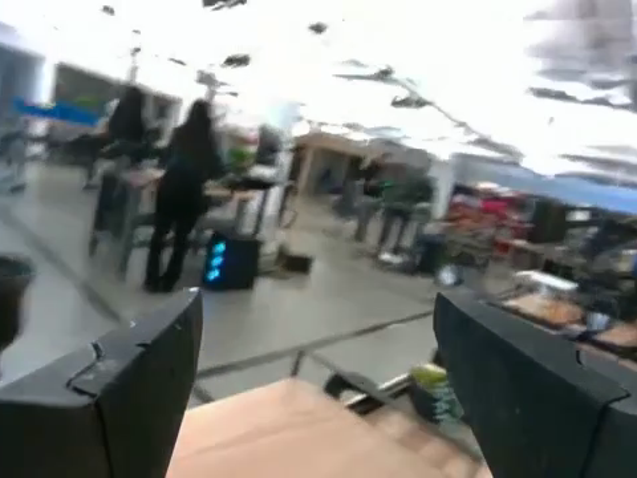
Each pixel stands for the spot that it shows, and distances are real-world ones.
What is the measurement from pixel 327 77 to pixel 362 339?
9.312 feet

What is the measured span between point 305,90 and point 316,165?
0.863m

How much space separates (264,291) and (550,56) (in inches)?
139.25

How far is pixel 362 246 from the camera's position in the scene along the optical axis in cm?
559.7

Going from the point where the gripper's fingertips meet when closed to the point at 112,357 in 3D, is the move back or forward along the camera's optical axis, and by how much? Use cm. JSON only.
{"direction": "back", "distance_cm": 4.2}

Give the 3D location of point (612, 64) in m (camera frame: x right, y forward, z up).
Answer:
(2.718, 4.229, 1.621)

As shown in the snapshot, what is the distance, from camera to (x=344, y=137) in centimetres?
510.5

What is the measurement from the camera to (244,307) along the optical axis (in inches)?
134.29

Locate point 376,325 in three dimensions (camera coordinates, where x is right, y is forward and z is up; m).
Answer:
(0.494, 3.805, -0.758)

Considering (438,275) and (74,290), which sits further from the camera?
(438,275)

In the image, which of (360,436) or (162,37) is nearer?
(360,436)

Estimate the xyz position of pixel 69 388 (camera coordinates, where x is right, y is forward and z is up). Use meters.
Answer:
(-0.036, 0.058, -0.021)

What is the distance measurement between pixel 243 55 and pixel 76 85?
179.9cm

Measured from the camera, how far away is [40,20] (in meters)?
4.007

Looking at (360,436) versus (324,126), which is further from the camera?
(324,126)

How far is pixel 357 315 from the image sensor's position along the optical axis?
3957mm

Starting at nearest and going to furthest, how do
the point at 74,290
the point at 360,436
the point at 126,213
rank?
the point at 360,436
the point at 74,290
the point at 126,213

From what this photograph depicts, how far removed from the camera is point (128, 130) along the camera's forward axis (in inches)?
134.78

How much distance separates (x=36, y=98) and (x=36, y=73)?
251 millimetres

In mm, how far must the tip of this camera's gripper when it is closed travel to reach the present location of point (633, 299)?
2544

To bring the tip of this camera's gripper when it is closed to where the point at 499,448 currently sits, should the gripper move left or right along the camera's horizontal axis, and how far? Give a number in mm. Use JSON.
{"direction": "right", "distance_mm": 34}

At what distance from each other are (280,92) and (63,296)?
3.079m

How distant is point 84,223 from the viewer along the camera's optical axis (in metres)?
4.295

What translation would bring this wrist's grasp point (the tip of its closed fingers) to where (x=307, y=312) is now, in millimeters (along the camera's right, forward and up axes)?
(-104, 3573, -609)

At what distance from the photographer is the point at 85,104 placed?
4.378 m

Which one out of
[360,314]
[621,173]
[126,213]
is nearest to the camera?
[126,213]

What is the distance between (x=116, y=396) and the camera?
0.060m
